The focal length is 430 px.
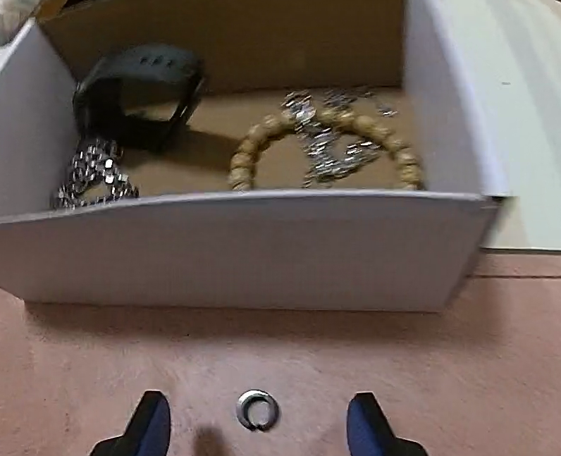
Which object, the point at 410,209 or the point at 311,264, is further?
the point at 311,264

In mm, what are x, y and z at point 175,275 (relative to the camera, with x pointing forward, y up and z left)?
(129, -14, 32)

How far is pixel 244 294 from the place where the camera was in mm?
139

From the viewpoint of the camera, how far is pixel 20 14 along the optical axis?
43.8cm

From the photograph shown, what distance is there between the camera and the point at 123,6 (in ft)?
0.544

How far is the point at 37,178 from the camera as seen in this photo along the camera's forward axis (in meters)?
0.176

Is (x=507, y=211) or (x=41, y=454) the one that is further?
(x=507, y=211)

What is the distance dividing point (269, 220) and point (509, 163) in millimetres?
128

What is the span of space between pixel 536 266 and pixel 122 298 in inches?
6.16

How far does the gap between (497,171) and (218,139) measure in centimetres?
13.5

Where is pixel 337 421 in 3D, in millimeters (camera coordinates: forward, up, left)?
(128, -61, -19)

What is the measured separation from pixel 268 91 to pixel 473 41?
0.121 meters

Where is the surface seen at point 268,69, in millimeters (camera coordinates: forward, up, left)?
(196, 75, 5)

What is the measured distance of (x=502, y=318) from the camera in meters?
0.137

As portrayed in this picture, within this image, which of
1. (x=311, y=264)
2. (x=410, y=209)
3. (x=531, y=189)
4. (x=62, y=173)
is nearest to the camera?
(x=410, y=209)

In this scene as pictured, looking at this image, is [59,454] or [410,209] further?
[59,454]

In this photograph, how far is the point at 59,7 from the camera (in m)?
0.558

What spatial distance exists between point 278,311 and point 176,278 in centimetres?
3.9

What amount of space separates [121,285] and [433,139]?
0.120m

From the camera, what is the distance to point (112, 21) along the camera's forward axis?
0.564 ft

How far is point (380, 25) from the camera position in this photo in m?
0.170

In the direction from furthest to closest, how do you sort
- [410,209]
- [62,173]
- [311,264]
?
[62,173]
[311,264]
[410,209]

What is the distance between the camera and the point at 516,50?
0.671 feet
